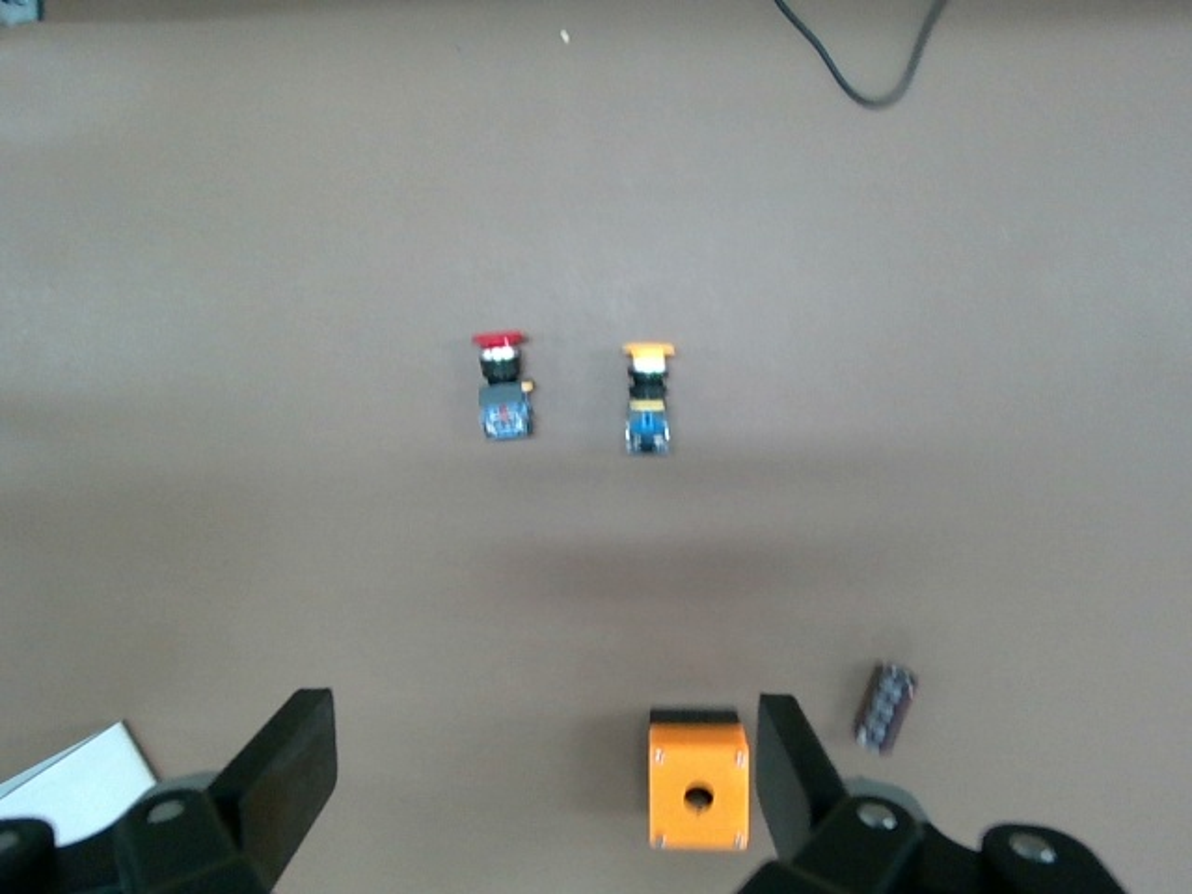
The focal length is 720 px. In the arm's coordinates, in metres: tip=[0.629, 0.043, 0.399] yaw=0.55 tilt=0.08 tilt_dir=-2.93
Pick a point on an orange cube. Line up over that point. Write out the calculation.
Orange cube: at (699, 783)
Going straight down, the gripper lands at: (620, 479)
Error right in the picture ≈ 0.058 m
Error up in the picture ≈ -0.217 m
Picture right, in the arm's axes = (cos(yaw), sin(yaw)) = (cos(0.55), sin(0.55)) = (0.853, 0.523)
Picture up, in the arm's axes = (-sin(yaw), cos(yaw)) = (-0.523, 0.853)
Move = error right * picture right + error up * picture up = 0.058 * (0.853, 0.523) + (-0.217) * (-0.523, 0.853) = (0.163, -0.155) m
New position = tip + move = (0.629, 0.043) + (0.163, -0.155) = (0.792, -0.112) m
Length of the move = sqrt(0.163^2 + (-0.155)^2) = 0.225 m
Lined up before the move (within 0.02 m)? 0.225 >= 0.02, so no
